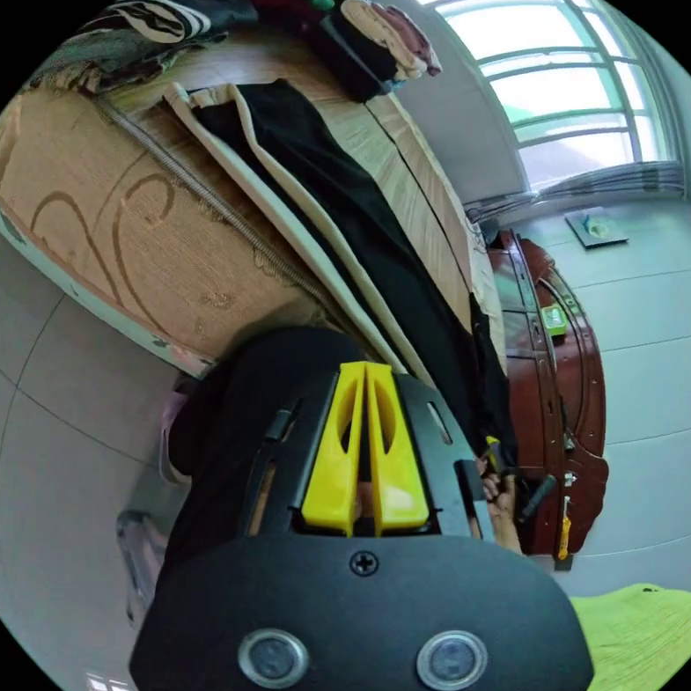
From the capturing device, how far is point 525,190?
6.445 ft

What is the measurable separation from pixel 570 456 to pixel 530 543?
1.794ft

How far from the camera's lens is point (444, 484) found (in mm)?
63

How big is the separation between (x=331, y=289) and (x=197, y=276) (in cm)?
15.1

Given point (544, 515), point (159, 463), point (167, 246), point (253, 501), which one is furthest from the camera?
point (544, 515)

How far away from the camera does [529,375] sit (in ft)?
4.017

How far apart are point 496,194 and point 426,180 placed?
192.8 cm

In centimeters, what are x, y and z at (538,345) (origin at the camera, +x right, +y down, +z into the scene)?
(123.4, -2.9, 130.4)

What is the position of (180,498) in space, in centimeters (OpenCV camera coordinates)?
(-54.4, 47.0, 59.9)

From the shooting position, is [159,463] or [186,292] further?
[159,463]

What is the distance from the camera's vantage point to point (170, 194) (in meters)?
0.185

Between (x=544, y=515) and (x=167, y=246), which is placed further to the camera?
(x=544, y=515)

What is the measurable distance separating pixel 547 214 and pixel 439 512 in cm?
336.1

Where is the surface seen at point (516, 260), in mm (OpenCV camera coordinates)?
(1451, -776, 1777)

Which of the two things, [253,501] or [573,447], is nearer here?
[253,501]

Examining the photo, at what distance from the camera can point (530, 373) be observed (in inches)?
48.37

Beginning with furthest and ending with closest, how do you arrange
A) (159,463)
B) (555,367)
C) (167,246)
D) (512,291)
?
(512,291)
(555,367)
(159,463)
(167,246)

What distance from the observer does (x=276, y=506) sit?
5.9 centimetres

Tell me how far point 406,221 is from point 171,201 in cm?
59.5

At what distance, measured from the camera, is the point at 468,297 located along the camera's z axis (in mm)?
1145

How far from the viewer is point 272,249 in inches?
9.98

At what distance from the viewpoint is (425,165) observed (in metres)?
1.098

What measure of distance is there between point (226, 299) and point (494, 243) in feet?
8.402
